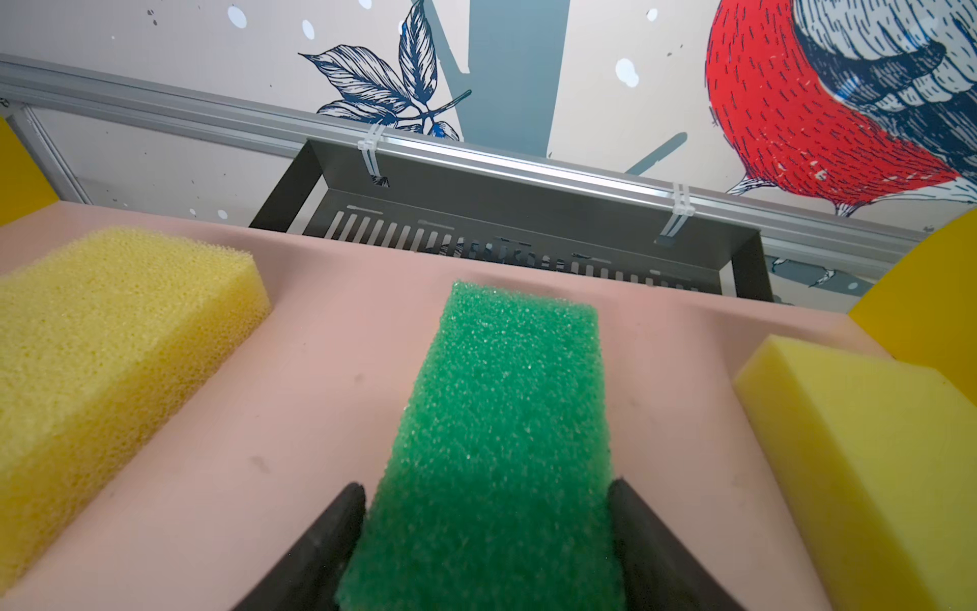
Horizontally in the photo, is the path from the green-topped sponge at pixel [486, 529] to the coarse yellow block at pixel [863, 425] to the right or to the left? Return JSON.
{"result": "right"}

Considering only the vertical axis of the image, is the green-topped sponge at pixel [486, 529] down or up from the coarse yellow block at pixel [863, 425]? Return JSON.
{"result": "down"}

Is advancing the gripper 49mm enough to take its fingertips past the coarse yellow block at pixel [863, 425]? Return JSON.
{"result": true}

